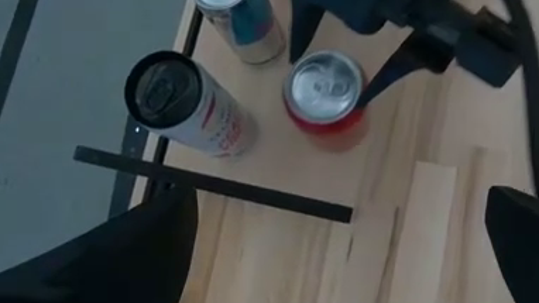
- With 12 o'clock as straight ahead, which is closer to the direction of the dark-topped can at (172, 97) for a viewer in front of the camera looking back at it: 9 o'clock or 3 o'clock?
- 3 o'clock
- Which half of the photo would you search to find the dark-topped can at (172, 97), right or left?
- left
